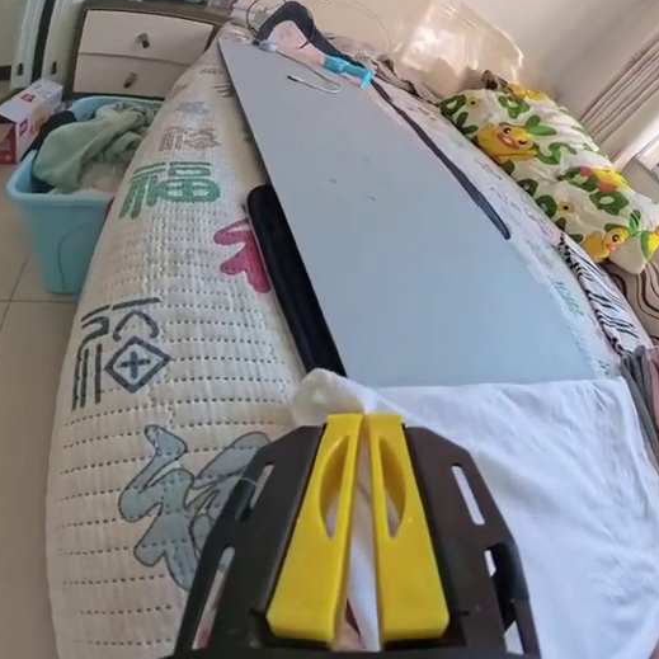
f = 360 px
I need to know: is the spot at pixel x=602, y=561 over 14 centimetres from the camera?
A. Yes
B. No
A
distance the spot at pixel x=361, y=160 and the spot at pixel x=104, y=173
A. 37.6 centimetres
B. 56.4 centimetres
B
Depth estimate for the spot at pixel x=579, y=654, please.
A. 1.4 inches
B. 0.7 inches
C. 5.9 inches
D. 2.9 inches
C
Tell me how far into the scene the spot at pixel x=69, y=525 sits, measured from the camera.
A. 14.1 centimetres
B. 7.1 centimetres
A
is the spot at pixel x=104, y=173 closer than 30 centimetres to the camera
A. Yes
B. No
B
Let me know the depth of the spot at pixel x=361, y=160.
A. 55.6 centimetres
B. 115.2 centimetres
A
